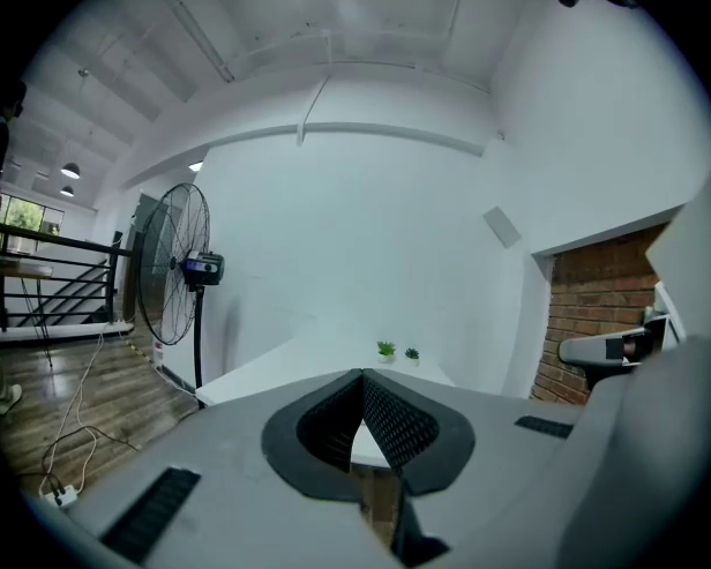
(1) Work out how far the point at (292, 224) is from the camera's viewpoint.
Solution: I'd estimate 91.7 centimeters.
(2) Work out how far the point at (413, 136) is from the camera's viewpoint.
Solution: I'd estimate 86.7 centimeters.
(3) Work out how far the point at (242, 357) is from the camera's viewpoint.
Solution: I'd estimate 89.8 centimeters.
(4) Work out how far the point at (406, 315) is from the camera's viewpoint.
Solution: I'd estimate 82.7 centimeters.
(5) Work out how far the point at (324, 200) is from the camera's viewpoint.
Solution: I'd estimate 90.7 centimeters.
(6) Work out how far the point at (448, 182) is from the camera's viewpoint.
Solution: I'd estimate 84.5 centimeters.
